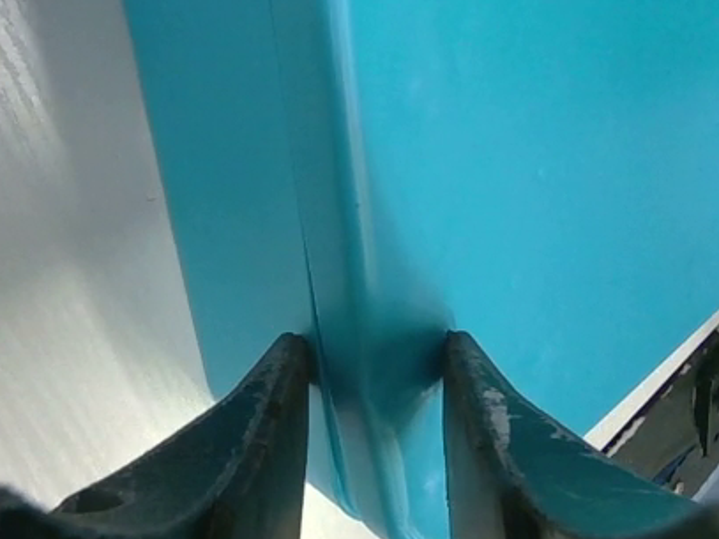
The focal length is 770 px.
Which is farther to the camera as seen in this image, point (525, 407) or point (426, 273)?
point (426, 273)

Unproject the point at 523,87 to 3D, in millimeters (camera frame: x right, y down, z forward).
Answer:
(30, -33, 138)

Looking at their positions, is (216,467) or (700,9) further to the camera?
(700,9)

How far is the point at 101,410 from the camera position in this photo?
0.585 ft

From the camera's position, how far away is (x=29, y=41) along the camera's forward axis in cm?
14.2

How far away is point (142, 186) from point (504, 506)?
121 millimetres

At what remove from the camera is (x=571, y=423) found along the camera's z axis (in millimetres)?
187

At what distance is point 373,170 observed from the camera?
0.118 m

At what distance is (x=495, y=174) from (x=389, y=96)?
3.2 centimetres

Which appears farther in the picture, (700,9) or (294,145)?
(700,9)

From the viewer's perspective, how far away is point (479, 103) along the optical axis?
131 mm

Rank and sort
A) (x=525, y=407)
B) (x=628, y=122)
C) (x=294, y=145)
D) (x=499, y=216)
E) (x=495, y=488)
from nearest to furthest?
1. (x=495, y=488)
2. (x=525, y=407)
3. (x=294, y=145)
4. (x=499, y=216)
5. (x=628, y=122)

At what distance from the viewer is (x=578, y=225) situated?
0.537 feet

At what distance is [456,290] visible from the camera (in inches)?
5.55

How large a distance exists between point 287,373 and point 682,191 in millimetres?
128

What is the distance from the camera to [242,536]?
0.067 m

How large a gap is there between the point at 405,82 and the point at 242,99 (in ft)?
0.094

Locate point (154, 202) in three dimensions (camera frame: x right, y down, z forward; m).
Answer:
(-0.045, -0.015, 0.170)

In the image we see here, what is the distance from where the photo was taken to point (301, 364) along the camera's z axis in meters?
0.123

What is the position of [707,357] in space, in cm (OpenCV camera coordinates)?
(19.6, 5.0, 42.4)

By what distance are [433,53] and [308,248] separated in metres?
0.038

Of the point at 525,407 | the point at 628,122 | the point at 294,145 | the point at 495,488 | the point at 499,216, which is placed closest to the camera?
the point at 495,488

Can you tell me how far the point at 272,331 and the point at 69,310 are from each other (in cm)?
4.8
